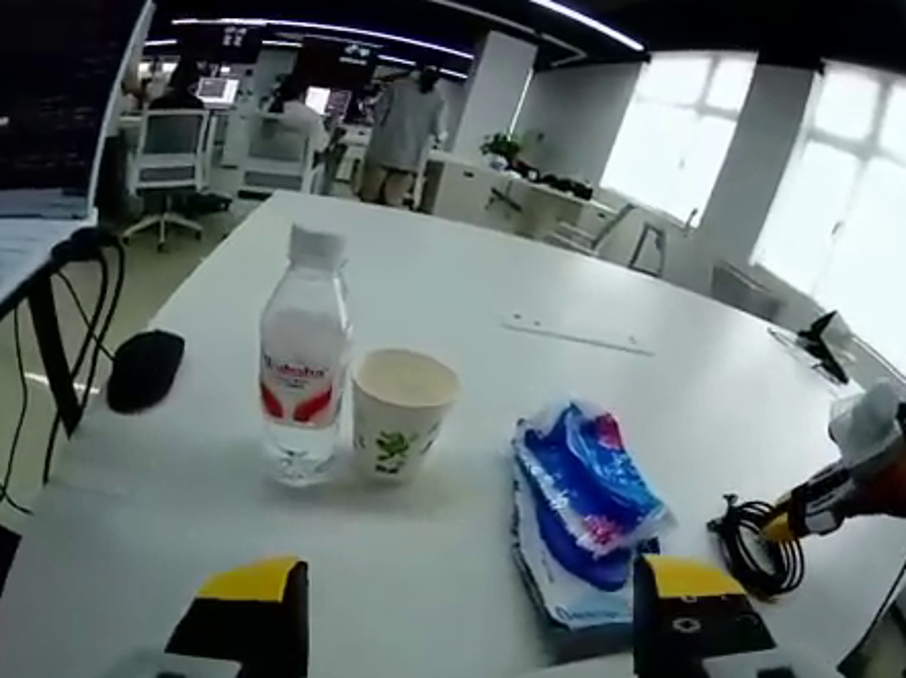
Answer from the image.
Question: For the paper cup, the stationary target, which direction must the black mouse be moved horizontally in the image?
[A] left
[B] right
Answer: B

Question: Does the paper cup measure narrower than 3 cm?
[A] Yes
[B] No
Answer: B

